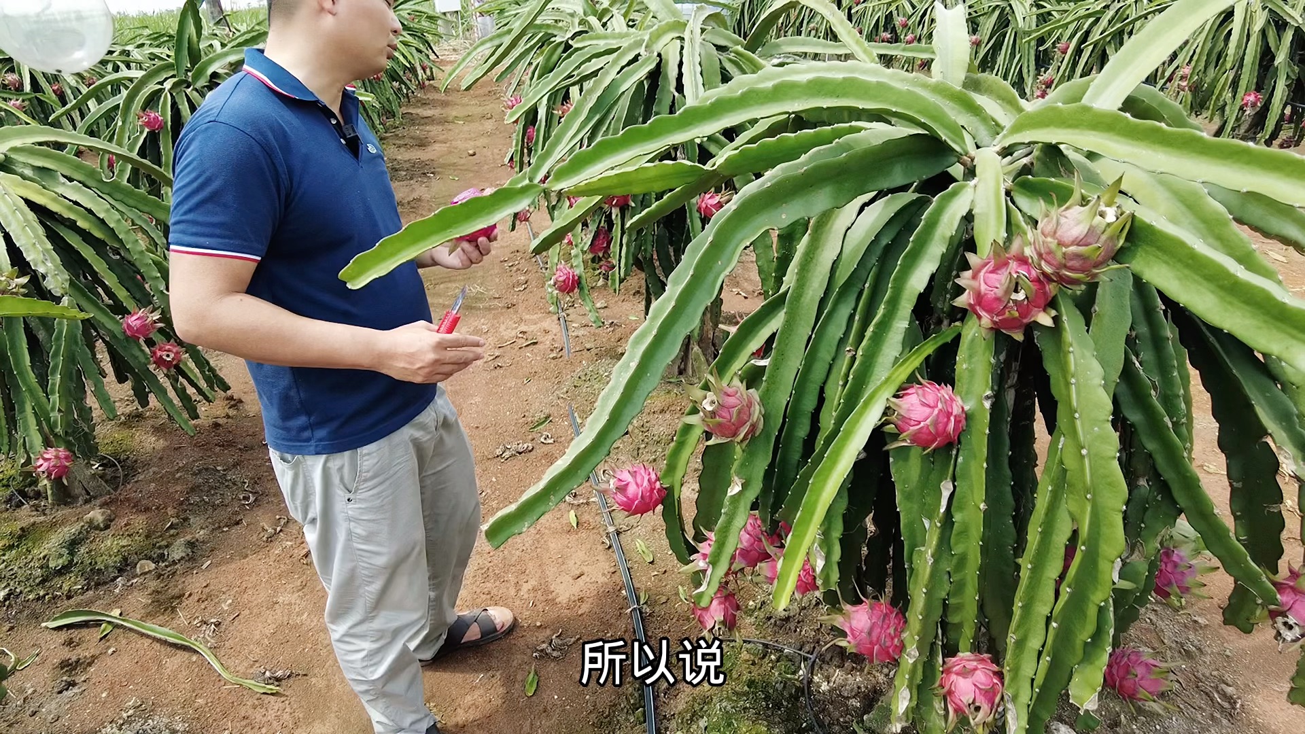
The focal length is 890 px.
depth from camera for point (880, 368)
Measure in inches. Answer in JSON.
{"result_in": 42.9}
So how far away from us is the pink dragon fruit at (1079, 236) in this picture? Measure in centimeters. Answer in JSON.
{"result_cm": 92.8}
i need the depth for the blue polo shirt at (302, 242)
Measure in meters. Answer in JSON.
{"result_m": 1.408}
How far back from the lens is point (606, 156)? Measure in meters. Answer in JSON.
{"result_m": 1.197}
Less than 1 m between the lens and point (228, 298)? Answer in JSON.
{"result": false}
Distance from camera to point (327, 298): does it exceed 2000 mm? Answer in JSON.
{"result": false}
